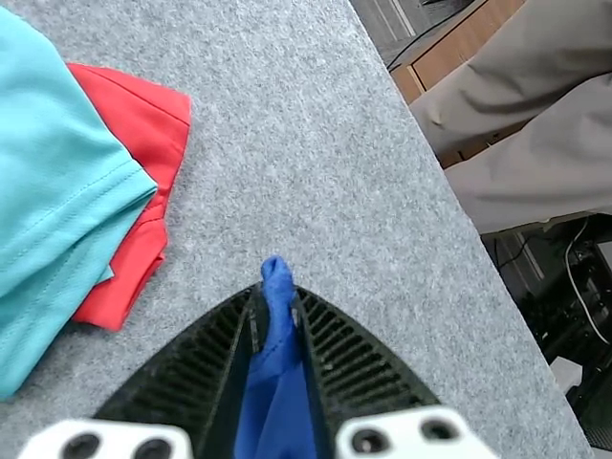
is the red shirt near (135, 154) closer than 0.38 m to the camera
Yes.
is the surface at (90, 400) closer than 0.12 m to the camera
No.
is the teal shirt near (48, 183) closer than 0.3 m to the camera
Yes.
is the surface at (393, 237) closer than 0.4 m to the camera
Yes.
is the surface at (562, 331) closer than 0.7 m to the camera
No.
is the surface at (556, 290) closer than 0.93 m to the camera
No.
